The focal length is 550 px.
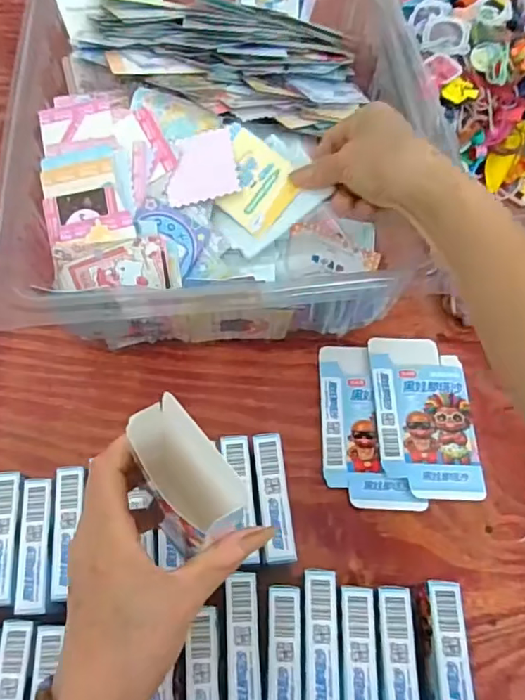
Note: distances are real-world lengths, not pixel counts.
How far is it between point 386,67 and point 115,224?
27.6 cm

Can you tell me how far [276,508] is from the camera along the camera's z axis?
39.0 cm

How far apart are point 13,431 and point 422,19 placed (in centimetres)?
55.0

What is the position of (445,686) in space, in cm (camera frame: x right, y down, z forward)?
(11.3, 21.1, 34.4)

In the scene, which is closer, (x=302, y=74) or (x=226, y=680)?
(x=226, y=680)

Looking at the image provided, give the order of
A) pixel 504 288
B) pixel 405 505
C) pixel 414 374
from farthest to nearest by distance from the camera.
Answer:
pixel 414 374
pixel 405 505
pixel 504 288

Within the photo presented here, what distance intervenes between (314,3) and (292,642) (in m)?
0.640

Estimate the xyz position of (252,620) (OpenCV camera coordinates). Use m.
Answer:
(-0.007, 0.178, 0.356)

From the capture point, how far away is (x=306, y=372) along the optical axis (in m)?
0.513

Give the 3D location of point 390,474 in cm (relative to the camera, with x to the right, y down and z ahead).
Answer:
(10.5, 10.4, 46.3)

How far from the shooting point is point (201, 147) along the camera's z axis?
0.473 m

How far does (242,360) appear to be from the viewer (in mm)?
519

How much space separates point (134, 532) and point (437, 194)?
10.18 inches

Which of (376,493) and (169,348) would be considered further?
(169,348)

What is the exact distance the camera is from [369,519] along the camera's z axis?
0.450m

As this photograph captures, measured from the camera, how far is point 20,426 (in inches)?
18.97

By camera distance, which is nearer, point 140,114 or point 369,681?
point 369,681

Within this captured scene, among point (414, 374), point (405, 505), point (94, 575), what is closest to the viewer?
point (94, 575)

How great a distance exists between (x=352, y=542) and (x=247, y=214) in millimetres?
279

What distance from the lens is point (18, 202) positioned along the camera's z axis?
0.431 meters

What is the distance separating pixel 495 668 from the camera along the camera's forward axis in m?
0.407

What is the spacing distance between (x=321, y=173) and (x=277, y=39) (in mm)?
206

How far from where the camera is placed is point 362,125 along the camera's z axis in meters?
0.392
